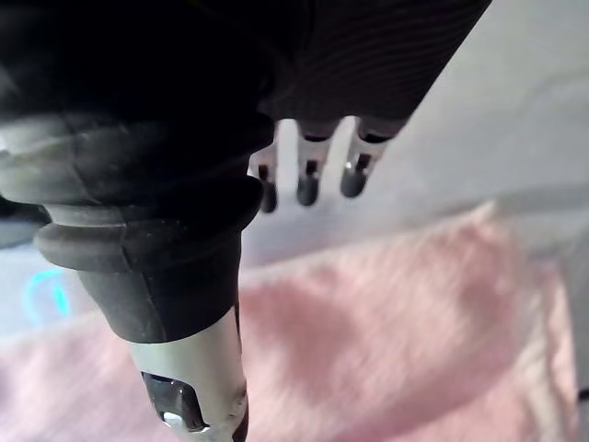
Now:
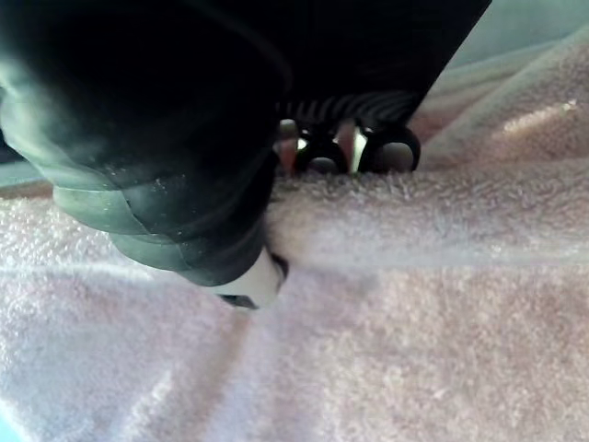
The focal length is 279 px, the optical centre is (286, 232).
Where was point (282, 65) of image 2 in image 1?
on the gripper
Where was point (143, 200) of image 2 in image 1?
moved
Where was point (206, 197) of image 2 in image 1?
on the gripper
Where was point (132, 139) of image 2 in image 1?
on the gripper
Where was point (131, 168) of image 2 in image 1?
on the gripper
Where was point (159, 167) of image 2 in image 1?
on the gripper
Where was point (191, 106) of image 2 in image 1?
on the gripper
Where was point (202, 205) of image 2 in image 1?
on the gripper
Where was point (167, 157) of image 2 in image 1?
on the gripper
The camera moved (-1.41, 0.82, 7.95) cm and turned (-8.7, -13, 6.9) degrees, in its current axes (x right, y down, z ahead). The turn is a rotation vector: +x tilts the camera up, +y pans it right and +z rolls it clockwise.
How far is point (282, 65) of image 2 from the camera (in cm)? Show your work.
Match in image 1: it moves with the camera, so can't triangulate
Estimated depth ≈ 5.2 cm
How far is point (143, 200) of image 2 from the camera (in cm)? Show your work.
Match in image 1: it moved, so can't triangulate
Estimated depth ≈ 5.6 cm
